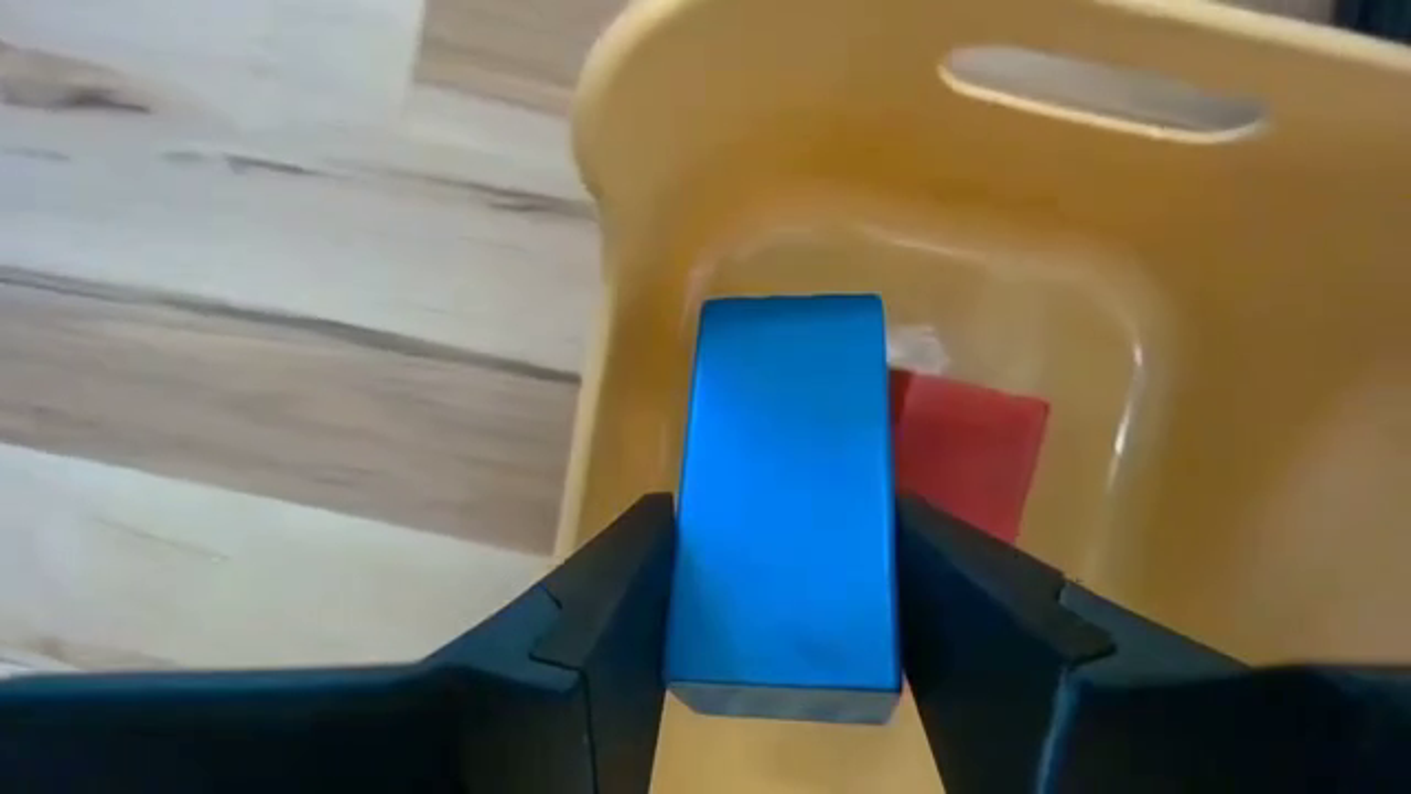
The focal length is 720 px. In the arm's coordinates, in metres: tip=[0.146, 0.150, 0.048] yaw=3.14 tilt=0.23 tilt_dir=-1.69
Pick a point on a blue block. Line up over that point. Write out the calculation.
Blue block: pixel (781, 629)
Spot straight below the gripper: (787, 519)
Error right in the picture ≈ -0.003 m
Error up in the picture ≈ -0.007 m
Picture right, in the arm's axes = (cos(yaw), sin(yaw)) = (cos(3.14), sin(3.14)) = (-1.000, 0.002)
Picture up, in the arm's axes = (-sin(yaw), cos(yaw)) = (-0.002, -1.000)
Move = error right · picture right + error up · picture up = -0.003 · (-1.000, 0.002) + (-0.007) · (-0.002, -1.000) = (0.003, 0.007) m
Target = tip + move = (0.146, 0.150) + (0.003, 0.007) = (0.149, 0.157) m
Length of the move = √(0.003² + 0.007²) = 0.008 m
Lined up before the move (within 0.02 m)? 0.008 < 0.02, so yes
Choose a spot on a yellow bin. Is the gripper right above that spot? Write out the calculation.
Yellow bin: pixel (1099, 175)
Spot straight below the gripper: (787, 519)
Error right in the picture ≈ 0.059 m
Error up in the picture ≈ 0.055 m
Picture right, in the arm's axes = (cos(yaw), sin(yaw)) = (cos(3.14), sin(3.14)) = (-1.000, 0.002)
Picture up, in the arm's axes = (-sin(yaw), cos(yaw)) = (-0.002, -1.000)
Move = error right · picture right + error up · picture up = 0.059 · (-1.000, 0.002) + 0.055 · (-0.002, -1.000) = (-0.059, -0.055) m
Target = tip + move = (0.146, 0.150) + (-0.059, -0.055) = (0.087, 0.095) m
Length of the move = √((-0.059)² + (-0.055)²) = 0.081 m
Lined up (within 0.02 m)? 0.081 ≥ 0.02, so no
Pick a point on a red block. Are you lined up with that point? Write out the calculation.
Red block: pixel (966, 428)
Spot straight below the gripper: (787, 519)
Error right in the picture ≈ 0.039 m
Error up in the picture ≈ 0.008 m
Picture right, in the arm's axes = (cos(yaw), sin(yaw)) = (cos(3.14), sin(3.14)) = (-1.000, 0.002)
Picture up, in the arm's axes = (-sin(yaw), cos(yaw)) = (-0.002, -1.000)
Move = error right · picture right + error up · picture up = 0.039 · (-1.000, 0.002) + 0.008 · (-0.002, -1.000) = (-0.039, -0.008) m
Target = tip + move = (0.146, 0.150) + (-0.039, -0.008) = (0.107, 0.142) m
Length of the move = √((-0.039)² + (-0.008)²) = 0.040 m
Lined up (within 0.02 m)? 0.040 ≥ 0.02, so no
